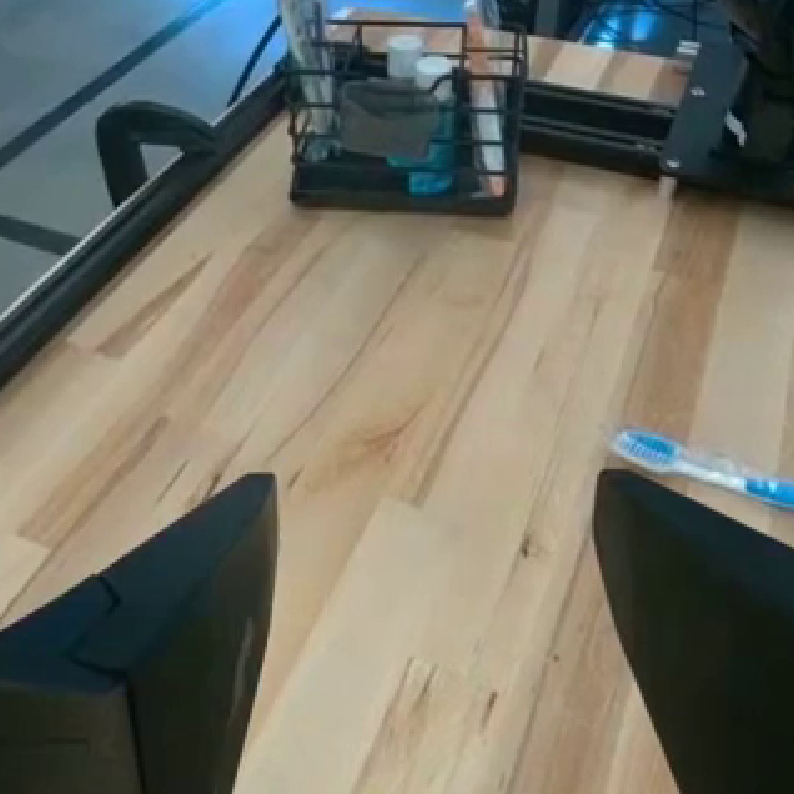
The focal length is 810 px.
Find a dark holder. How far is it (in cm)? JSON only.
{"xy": [348, 181], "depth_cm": 54.8}
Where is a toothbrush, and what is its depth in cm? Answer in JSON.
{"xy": [652, 450], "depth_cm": 39.7}
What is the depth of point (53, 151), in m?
2.20
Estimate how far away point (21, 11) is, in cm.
285.3
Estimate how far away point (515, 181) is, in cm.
54.3
